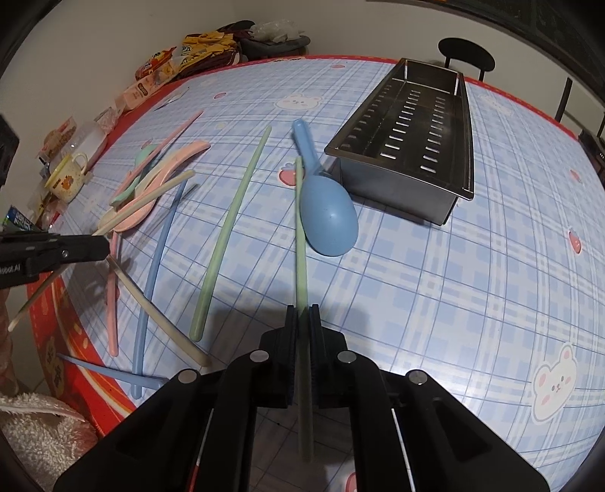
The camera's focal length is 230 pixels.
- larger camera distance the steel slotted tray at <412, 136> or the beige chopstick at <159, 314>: the steel slotted tray
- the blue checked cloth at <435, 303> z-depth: 12.0 centimetres
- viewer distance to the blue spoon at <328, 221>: 14.4 centimetres
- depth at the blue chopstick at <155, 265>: 17.0 centimetres
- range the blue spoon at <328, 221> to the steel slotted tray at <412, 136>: 14.3 centimetres
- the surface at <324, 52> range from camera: 87.5 centimetres
